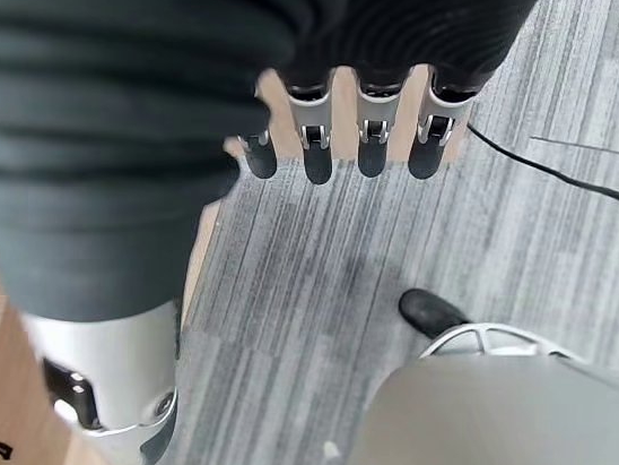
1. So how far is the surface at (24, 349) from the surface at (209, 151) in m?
0.86
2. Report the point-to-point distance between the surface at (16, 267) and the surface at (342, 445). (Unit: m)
0.65
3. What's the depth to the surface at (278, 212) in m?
0.69
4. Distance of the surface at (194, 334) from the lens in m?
0.67
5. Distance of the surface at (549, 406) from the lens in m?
0.20
